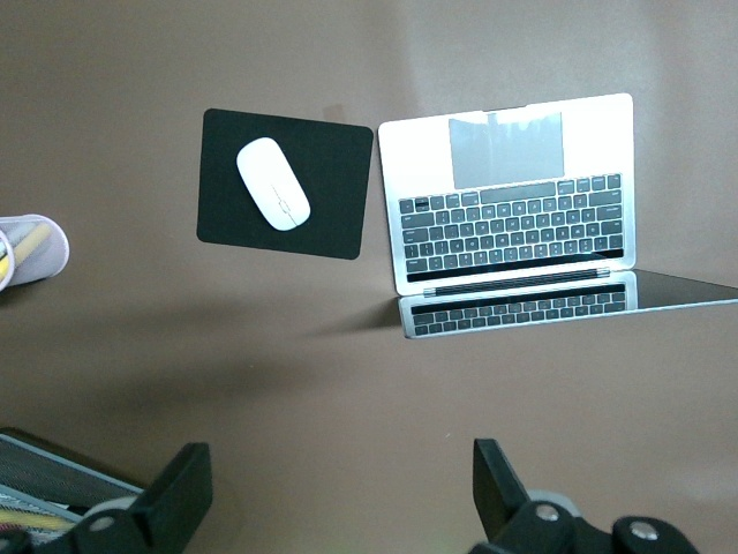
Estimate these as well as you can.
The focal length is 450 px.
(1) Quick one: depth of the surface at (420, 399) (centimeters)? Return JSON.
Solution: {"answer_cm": 59.7}
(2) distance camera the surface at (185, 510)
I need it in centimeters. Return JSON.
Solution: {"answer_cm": 12.9}
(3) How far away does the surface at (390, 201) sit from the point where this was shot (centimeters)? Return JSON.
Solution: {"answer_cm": 54.8}
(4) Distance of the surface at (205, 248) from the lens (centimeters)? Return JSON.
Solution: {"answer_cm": 56.5}
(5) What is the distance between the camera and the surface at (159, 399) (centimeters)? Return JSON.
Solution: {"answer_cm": 60.1}
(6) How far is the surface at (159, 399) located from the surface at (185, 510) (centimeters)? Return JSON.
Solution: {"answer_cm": 53.4}
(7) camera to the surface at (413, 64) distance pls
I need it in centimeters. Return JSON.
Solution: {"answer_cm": 52.5}
